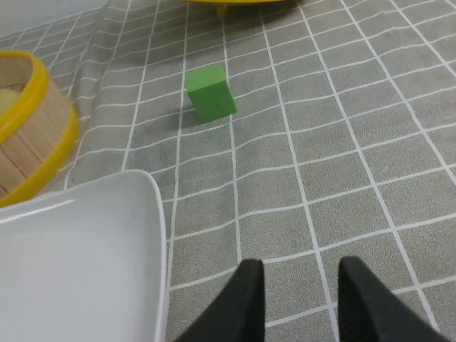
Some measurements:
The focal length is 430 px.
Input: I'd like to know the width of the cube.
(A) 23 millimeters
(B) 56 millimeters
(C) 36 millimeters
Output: (C) 36 millimeters
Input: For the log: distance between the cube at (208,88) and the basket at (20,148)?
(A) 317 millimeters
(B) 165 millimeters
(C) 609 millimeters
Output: (B) 165 millimeters
